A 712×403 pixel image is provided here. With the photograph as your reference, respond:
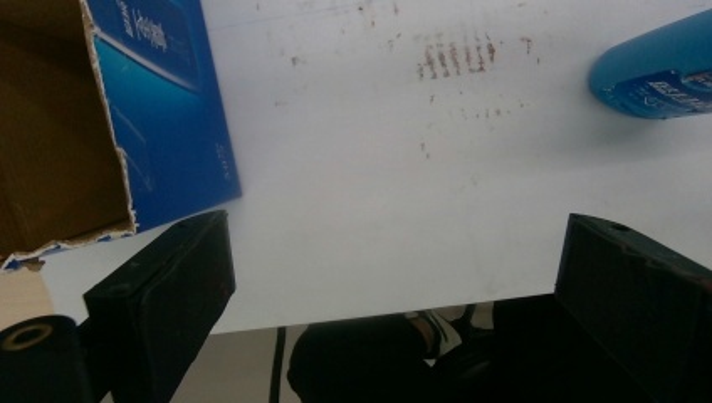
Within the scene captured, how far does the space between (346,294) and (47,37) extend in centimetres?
32.4

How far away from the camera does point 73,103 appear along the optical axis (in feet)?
0.919

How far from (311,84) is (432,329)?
619mm

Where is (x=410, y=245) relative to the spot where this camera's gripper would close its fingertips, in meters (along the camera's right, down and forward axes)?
(0.044, 0.036, 0.248)

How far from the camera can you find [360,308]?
373 mm

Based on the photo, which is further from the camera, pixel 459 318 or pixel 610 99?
pixel 459 318

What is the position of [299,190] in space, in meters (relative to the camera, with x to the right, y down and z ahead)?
(-0.055, -0.011, 0.356)

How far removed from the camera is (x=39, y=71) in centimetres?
25.7

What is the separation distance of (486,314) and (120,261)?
0.808m

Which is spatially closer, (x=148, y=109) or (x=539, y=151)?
(x=148, y=109)

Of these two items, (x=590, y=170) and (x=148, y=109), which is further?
(x=590, y=170)

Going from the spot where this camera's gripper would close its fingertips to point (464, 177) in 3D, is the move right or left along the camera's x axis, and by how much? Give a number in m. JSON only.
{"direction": "right", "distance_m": 0.094}

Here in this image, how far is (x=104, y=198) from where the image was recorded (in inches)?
11.54

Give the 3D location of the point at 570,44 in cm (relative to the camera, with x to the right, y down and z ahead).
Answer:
(19.4, -14.4, 32.9)

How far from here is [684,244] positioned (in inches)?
13.88

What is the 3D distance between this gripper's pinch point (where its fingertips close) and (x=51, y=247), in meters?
0.204

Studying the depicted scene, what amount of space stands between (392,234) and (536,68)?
204mm

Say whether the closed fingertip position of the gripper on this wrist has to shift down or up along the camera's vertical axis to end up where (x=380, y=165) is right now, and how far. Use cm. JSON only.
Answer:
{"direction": "up", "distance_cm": 4.3}

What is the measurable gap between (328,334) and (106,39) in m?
0.419

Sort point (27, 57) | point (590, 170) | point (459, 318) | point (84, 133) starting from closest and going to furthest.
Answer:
1. point (27, 57)
2. point (84, 133)
3. point (590, 170)
4. point (459, 318)

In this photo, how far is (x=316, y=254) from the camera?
36.5 centimetres

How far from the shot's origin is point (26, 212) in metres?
0.231

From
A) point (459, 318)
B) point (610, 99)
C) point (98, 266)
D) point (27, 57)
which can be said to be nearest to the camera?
point (27, 57)

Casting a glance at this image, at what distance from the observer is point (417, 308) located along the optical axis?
371 mm

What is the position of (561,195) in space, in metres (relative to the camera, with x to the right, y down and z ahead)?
(0.198, -0.006, 0.350)

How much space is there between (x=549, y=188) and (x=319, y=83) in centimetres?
24.1

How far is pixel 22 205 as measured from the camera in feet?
0.751
